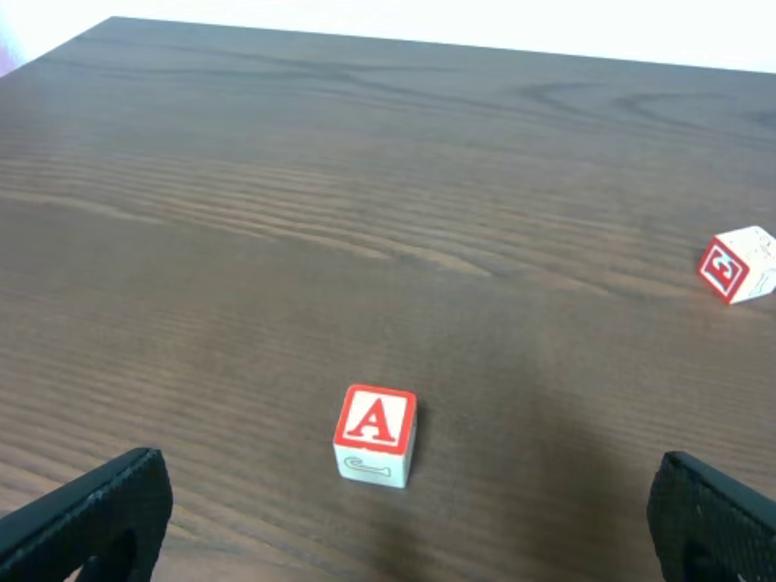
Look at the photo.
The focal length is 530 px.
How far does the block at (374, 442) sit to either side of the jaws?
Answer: 1.2 cm to the left
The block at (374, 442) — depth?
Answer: about 21.3 cm
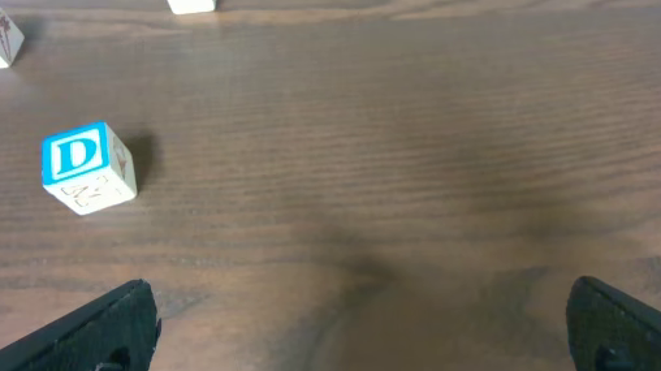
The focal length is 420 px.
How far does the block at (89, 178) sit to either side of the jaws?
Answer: 12.4 cm to the left
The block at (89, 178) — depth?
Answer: about 19.4 cm
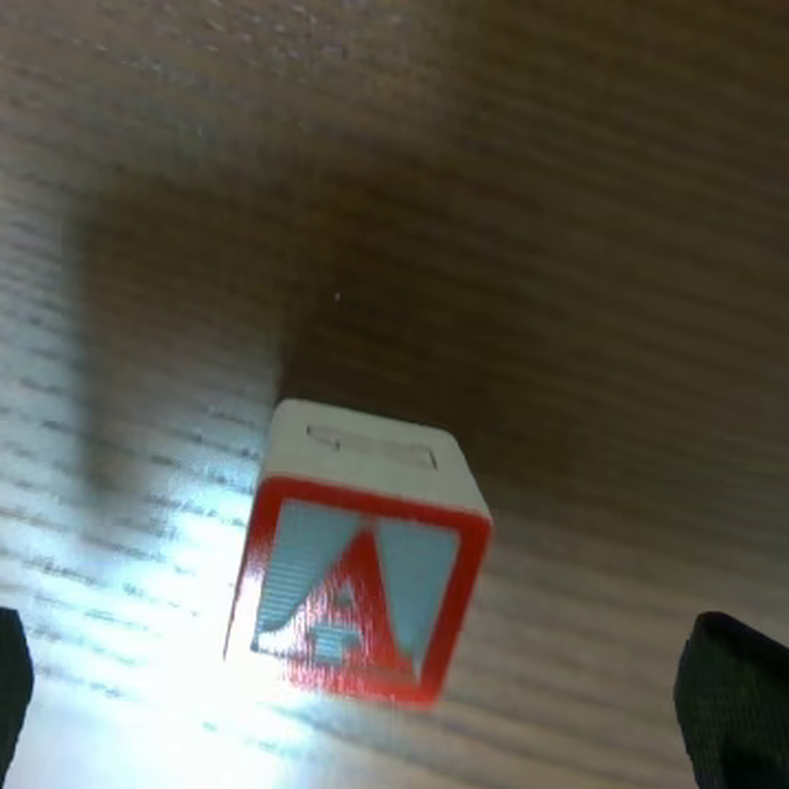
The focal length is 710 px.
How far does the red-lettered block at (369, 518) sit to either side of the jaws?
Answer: 0.4 cm to the right
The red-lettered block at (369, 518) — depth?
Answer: about 8.6 cm
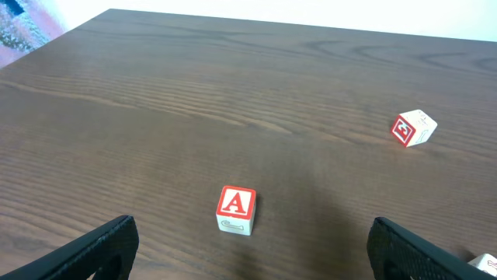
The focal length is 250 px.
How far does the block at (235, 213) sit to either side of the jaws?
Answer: 1.2 cm to the left
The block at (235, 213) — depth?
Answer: about 21.3 cm
